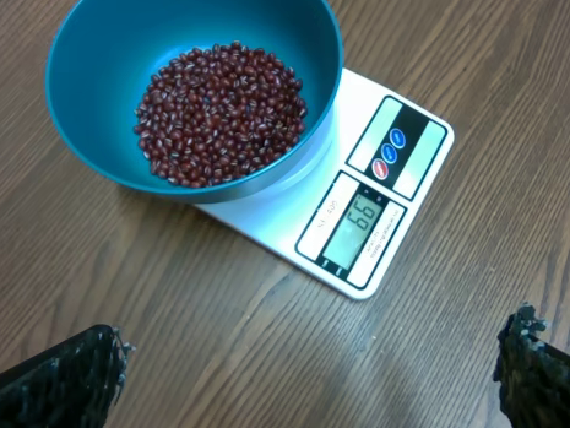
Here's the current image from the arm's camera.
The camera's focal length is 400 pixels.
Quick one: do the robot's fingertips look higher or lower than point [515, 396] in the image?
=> The robot's fingertips are higher in the image.
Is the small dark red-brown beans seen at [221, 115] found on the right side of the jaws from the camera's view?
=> No.
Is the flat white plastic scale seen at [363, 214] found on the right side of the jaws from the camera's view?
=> Yes.
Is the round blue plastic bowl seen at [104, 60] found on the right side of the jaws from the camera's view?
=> No.
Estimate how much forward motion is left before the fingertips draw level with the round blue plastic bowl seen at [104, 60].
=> 0.20 metres from the fingertips.
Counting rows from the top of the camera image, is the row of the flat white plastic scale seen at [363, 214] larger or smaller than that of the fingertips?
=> The row number is smaller for the flat white plastic scale seen at [363, 214].
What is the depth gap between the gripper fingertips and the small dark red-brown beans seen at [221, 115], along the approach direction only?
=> I'd say 0.20 metres.
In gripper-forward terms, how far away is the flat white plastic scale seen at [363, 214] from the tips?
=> 0.18 metres in the pointing direction.
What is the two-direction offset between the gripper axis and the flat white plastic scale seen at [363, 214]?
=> The gripper should go 0.03 metres right and 0.05 metres down.
